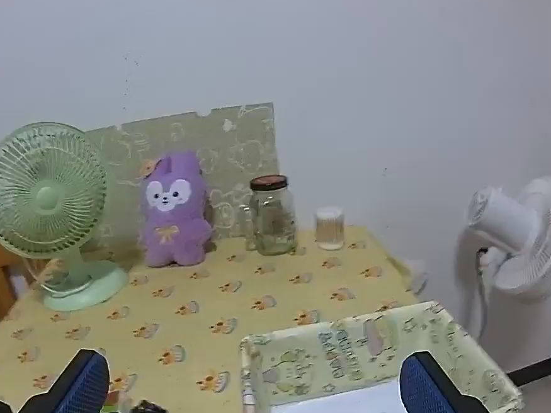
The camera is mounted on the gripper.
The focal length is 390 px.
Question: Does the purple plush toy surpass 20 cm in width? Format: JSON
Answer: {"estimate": false}

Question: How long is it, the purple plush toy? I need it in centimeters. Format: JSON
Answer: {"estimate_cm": 22.6}

